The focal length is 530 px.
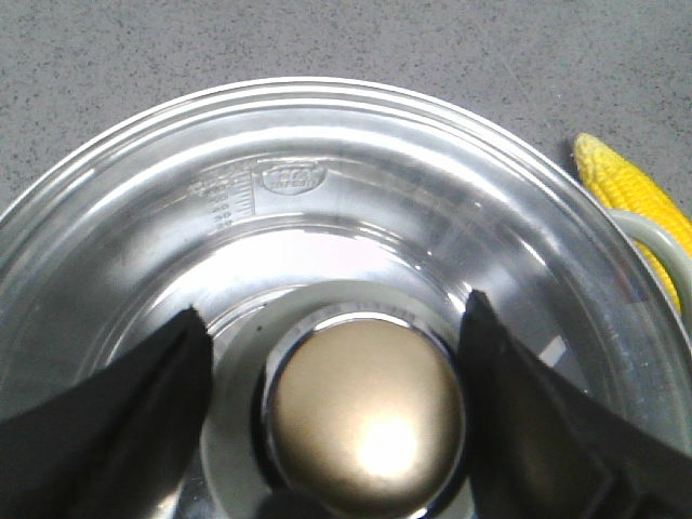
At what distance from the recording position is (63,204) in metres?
0.17

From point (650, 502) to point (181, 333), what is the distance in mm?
77

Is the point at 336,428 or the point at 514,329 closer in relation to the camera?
the point at 336,428

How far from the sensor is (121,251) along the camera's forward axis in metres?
0.19

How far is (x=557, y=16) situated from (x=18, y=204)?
396 mm

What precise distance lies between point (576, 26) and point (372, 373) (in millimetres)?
402

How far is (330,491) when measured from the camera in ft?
0.30

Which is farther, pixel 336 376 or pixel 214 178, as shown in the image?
pixel 214 178

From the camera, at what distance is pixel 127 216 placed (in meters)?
0.19

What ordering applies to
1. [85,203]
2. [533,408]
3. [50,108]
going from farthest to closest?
[50,108], [85,203], [533,408]

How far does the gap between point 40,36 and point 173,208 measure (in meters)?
0.23

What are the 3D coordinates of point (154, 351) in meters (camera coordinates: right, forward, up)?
(-0.033, 0.091, -0.020)

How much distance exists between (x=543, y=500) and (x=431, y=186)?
14.1 centimetres

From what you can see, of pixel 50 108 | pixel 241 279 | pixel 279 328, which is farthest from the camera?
pixel 50 108

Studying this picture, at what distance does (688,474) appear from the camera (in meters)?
0.07

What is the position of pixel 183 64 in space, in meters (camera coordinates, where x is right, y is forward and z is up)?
(-0.108, 0.352, 0.113)

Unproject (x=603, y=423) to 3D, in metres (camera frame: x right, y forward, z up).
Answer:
(0.037, 0.077, -0.027)

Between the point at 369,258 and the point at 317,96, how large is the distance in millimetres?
77

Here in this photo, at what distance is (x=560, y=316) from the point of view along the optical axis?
0.661 ft

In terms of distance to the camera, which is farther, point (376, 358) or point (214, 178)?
point (214, 178)

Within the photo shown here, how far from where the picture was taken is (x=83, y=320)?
191mm

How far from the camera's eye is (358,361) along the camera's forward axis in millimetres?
102

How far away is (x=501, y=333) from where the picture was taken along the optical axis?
10.1 cm
